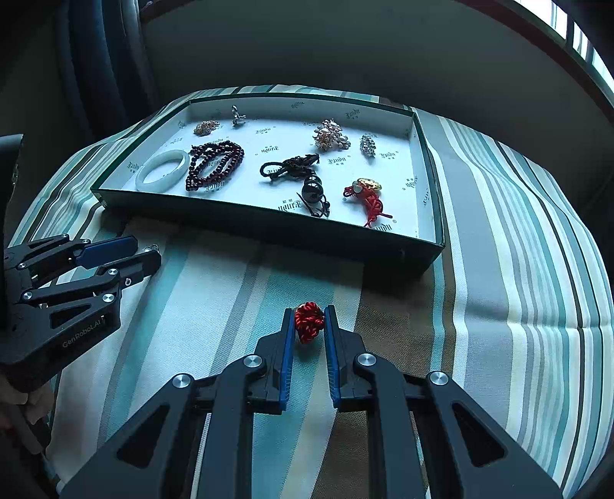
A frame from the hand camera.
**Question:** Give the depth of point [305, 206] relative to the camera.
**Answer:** It's about 7.2 inches away.

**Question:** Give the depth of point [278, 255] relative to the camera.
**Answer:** It's about 6.2 inches away.

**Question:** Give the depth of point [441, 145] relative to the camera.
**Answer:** It's about 11.1 inches away.

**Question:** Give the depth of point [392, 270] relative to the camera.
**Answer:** It's about 5.9 inches away.

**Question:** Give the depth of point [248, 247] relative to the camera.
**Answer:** It's about 6.4 inches away.

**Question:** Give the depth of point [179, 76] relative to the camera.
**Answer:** It's about 22.5 inches away.

